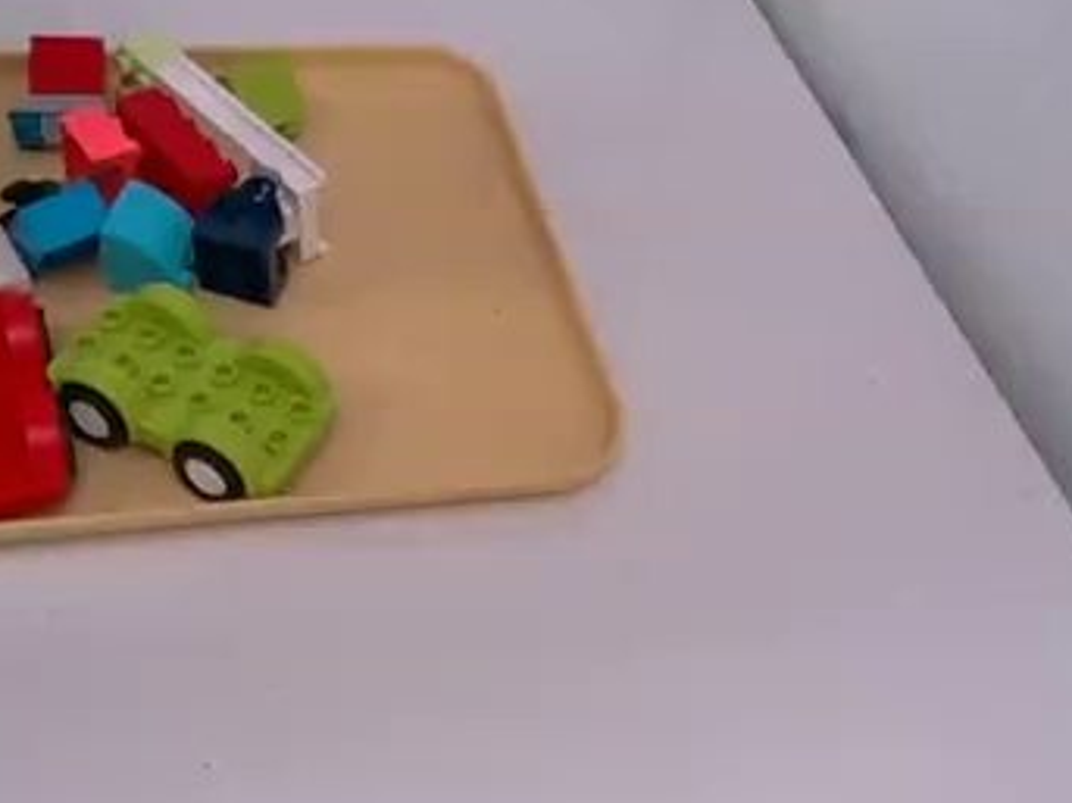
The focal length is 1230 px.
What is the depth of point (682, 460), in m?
0.476
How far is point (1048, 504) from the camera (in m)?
0.487
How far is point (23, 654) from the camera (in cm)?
39.5
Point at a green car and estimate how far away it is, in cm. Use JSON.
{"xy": [235, 413], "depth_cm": 43.2}
